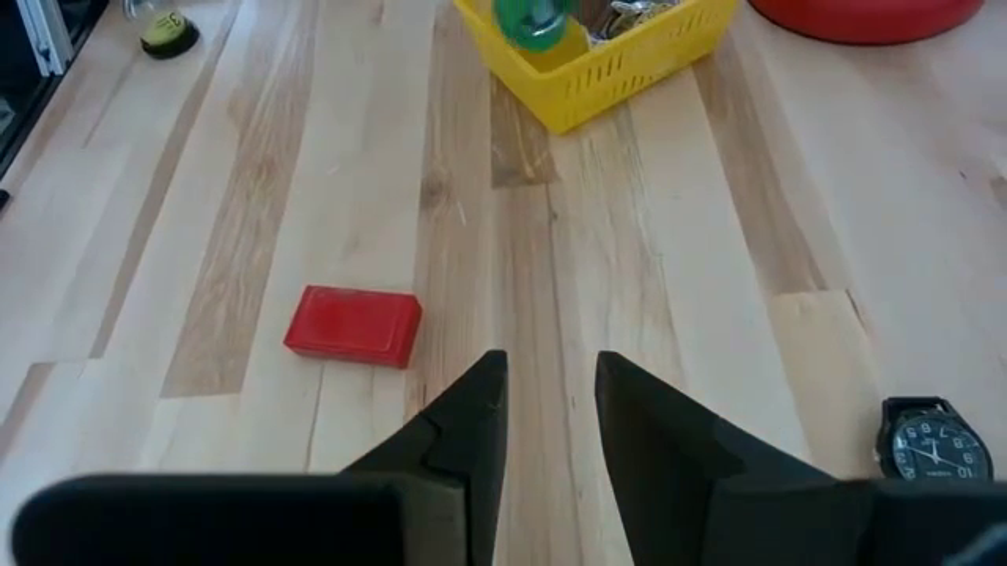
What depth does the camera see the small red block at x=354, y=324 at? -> Roughly 25.3 cm from the viewpoint.
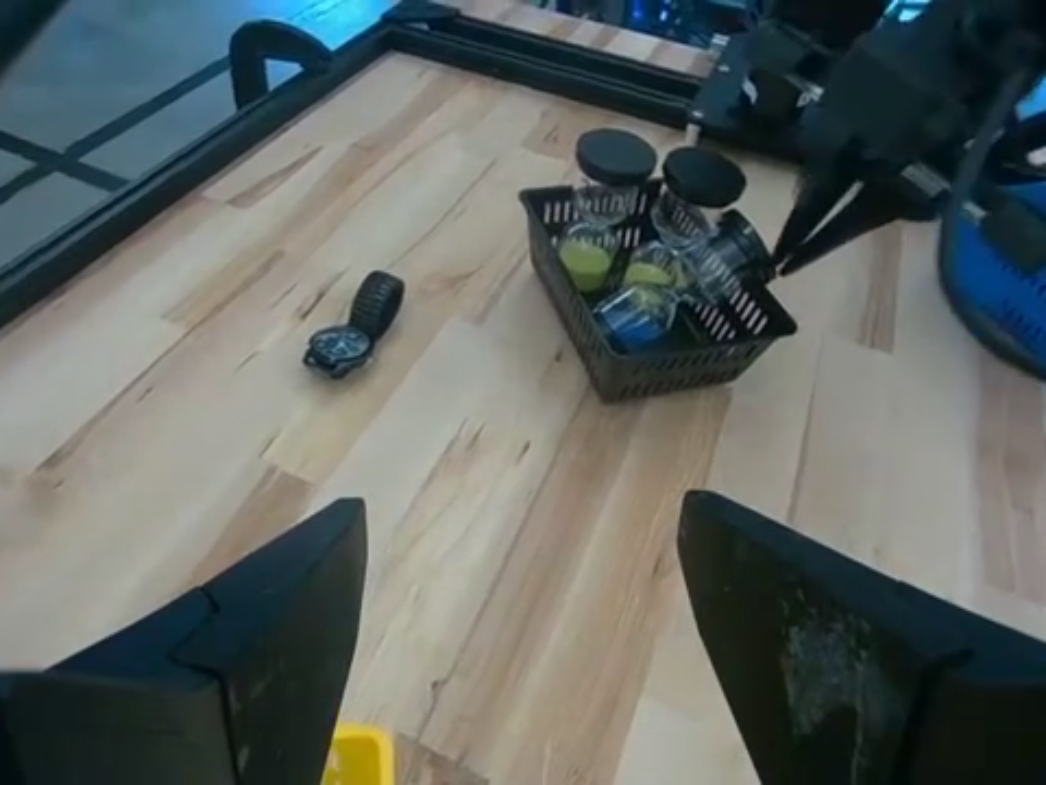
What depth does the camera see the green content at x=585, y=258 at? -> Roughly 43.7 cm from the viewpoint.
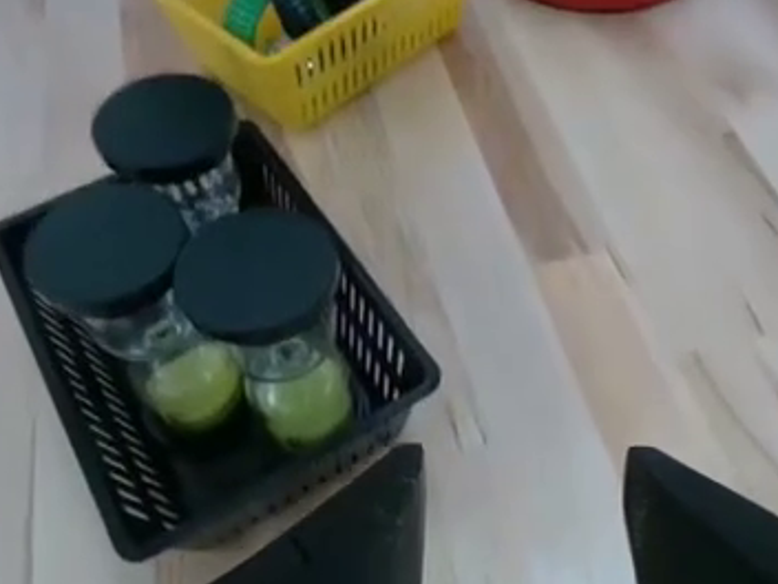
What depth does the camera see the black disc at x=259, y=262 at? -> Roughly 20.5 cm from the viewpoint.
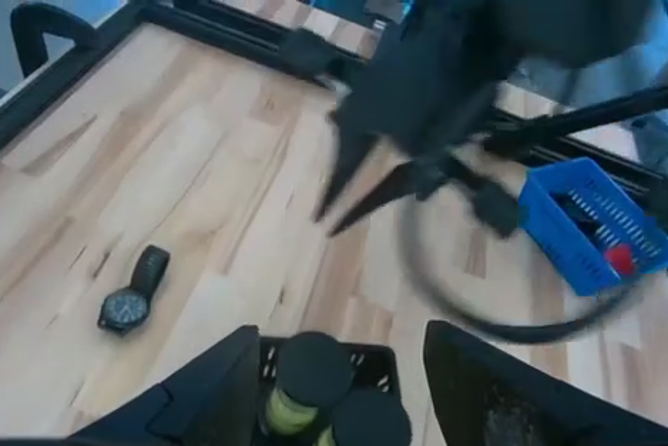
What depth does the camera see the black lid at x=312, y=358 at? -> Roughly 27.6 cm from the viewpoint.
